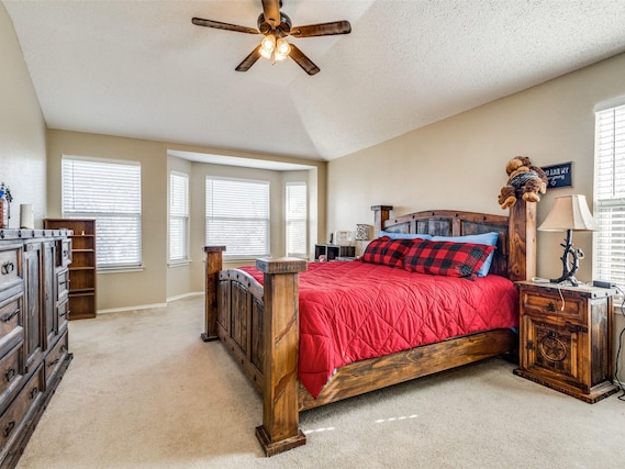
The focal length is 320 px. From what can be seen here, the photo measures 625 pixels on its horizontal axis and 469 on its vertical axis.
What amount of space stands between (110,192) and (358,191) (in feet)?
12.2

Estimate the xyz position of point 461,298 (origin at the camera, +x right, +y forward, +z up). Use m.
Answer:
(1.15, 2.43, -0.49)

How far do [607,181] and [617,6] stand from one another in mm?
1206

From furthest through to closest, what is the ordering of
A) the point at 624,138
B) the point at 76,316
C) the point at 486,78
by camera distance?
the point at 76,316 → the point at 486,78 → the point at 624,138

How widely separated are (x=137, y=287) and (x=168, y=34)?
11.3ft

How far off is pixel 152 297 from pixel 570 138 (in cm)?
544

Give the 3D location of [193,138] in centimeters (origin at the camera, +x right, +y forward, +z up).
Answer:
(-178, 492, 144)

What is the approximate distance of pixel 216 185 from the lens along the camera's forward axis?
19.6 feet

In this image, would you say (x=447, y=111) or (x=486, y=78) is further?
(x=447, y=111)

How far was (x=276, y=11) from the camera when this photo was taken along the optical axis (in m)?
2.25

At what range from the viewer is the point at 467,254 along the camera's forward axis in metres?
2.86

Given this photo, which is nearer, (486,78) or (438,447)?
(438,447)

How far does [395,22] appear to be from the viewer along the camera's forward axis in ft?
8.91

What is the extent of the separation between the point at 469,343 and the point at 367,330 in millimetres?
1043

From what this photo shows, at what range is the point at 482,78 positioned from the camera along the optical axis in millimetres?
2972

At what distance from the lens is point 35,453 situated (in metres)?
1.75

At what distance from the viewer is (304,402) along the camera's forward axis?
1.87 metres

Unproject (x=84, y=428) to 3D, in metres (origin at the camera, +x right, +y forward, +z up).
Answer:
(-1.36, 1.96, -1.16)

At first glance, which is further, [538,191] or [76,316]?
[76,316]

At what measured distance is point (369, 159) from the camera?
5.03 m

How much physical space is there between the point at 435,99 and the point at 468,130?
499 mm

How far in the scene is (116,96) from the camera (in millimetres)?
3892

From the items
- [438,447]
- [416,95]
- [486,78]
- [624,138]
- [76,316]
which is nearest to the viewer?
[438,447]
